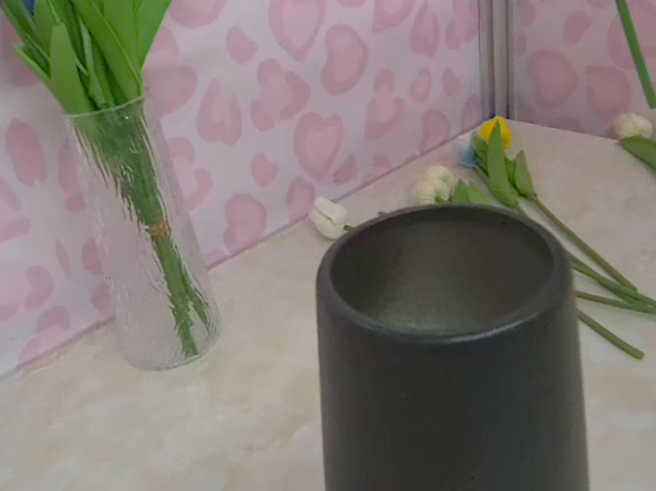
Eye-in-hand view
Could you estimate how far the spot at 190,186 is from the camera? 25.6 in
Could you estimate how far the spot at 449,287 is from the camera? 8.6 in
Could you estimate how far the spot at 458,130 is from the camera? 34.9 in
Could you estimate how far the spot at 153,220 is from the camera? 18.9 in
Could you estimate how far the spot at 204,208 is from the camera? 26.1 in
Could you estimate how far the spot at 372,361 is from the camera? 6.5 in
